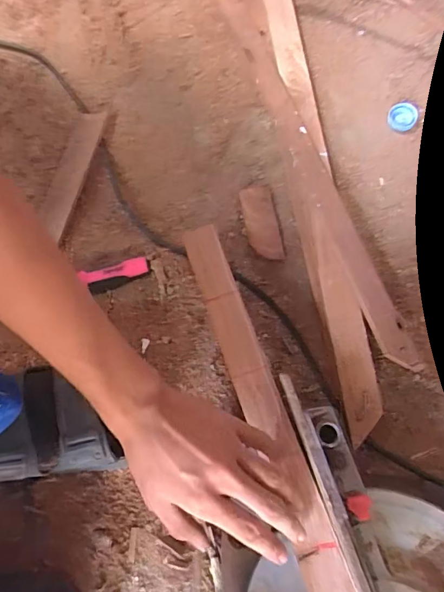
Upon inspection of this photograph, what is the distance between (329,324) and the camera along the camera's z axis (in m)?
0.445

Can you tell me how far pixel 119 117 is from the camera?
22.31 inches

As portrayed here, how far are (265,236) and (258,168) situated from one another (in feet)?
0.317

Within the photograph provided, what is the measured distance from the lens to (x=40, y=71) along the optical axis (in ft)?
1.965

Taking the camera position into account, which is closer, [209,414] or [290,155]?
[209,414]

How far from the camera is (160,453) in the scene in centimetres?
30.4

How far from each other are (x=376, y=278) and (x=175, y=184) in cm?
26.4

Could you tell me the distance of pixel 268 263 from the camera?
0.482 metres

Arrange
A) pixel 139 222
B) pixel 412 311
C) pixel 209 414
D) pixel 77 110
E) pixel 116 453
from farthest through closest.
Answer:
pixel 77 110, pixel 139 222, pixel 412 311, pixel 116 453, pixel 209 414

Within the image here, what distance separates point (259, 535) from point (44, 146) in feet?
1.720

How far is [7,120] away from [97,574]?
0.570m

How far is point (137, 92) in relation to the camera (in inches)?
22.68

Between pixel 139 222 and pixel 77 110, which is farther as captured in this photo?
pixel 77 110

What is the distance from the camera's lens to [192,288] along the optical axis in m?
0.480

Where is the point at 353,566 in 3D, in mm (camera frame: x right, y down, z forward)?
(99, 203, 316)

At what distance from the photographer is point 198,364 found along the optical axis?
0.459m

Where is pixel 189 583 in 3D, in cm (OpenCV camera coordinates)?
(-3.1, 26.8, 39.4)

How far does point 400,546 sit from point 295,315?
9.04 inches

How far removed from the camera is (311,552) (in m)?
0.346

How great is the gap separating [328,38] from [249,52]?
0.119 m

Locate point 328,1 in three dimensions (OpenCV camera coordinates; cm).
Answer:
(14.0, -38.8, 55.5)

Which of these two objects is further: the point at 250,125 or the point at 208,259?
the point at 250,125

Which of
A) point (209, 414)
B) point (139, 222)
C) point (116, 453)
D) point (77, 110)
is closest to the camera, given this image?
point (209, 414)
